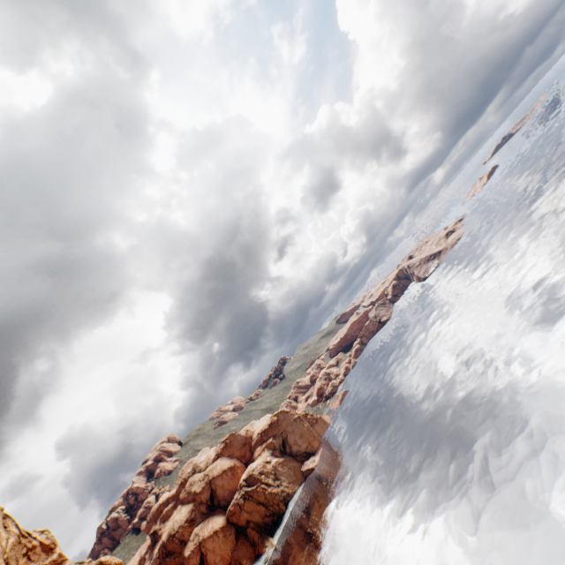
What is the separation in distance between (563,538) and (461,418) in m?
23.1

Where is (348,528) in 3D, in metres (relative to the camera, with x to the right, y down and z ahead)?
(12.50, 46.72, 53.69)

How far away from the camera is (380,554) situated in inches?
1666

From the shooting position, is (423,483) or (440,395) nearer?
(423,483)

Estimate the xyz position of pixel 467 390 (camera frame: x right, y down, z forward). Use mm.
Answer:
(33553, 19619, 51250)

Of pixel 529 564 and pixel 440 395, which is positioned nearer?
pixel 529 564

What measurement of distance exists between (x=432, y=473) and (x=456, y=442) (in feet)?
20.5

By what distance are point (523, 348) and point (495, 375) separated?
6180 millimetres

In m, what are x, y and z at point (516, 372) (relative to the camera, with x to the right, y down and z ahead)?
(36.40, 13.92, 43.88)

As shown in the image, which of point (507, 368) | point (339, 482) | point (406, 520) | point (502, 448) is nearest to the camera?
point (502, 448)

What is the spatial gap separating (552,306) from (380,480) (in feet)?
144

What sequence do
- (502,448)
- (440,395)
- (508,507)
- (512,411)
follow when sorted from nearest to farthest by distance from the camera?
1. (508,507)
2. (502,448)
3. (512,411)
4. (440,395)

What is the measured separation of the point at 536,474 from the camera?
101 ft

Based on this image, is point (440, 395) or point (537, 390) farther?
point (440, 395)

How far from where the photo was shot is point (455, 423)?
47.9 metres

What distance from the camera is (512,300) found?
59.0 meters

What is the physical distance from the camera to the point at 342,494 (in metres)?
64.2

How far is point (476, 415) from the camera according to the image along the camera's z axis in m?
45.0

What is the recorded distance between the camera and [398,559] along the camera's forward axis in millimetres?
38844

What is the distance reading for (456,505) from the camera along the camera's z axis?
36812 millimetres

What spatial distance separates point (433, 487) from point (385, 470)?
15.8 meters

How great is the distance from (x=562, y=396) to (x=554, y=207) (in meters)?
61.0

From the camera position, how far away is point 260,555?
7769cm
